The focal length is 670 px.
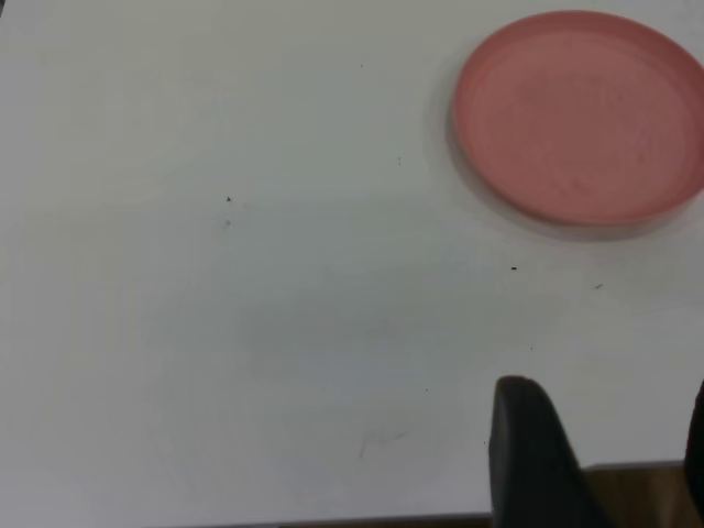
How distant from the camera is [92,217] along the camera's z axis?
19.44 inches

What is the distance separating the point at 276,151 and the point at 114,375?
7.89 inches

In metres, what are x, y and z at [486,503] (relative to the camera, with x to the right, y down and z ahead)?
(0.016, 0.029, 0.086)

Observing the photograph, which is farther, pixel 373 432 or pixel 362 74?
pixel 362 74

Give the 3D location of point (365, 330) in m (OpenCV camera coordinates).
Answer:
(0.004, 0.040, 0.455)

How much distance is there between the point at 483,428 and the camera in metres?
0.116

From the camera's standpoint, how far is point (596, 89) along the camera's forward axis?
53.2 cm

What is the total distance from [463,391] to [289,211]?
179 millimetres

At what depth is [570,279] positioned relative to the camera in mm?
468

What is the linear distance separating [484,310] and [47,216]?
0.321 metres

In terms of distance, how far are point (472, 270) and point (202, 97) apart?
9.99 inches

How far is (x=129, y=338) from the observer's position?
0.456 meters

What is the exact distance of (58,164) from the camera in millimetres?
513

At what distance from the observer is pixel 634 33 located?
1.781 ft

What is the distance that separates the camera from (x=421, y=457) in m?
0.421

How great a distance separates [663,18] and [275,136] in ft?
1.106

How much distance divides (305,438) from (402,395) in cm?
6.8

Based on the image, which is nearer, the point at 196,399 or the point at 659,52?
the point at 196,399

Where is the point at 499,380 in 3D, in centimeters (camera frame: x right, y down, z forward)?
(9.0, 7.0, 43.5)

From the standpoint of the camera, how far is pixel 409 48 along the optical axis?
1.818ft

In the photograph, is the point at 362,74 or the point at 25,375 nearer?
the point at 25,375
